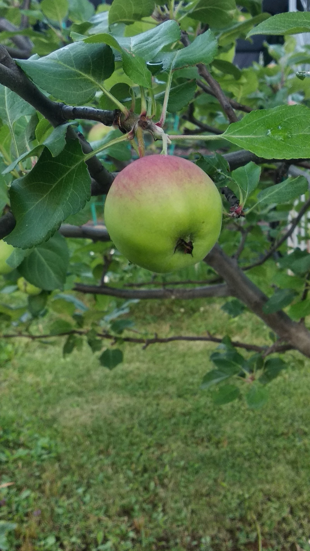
(1) camera to the green apple with red blush at [163, 213] distance pls
(in inches) Round it. Digits only.
Solution: 13
(2) Width across the green apple with red blush at [163, 213], please. (in inches) Round it. Digits only.
Solution: 3
(3) I'm wondering how far the green apple with red blush at [163, 213] is from the green leaf at [49, 195]. (in inches) Round it. Digits only.
Solution: 3
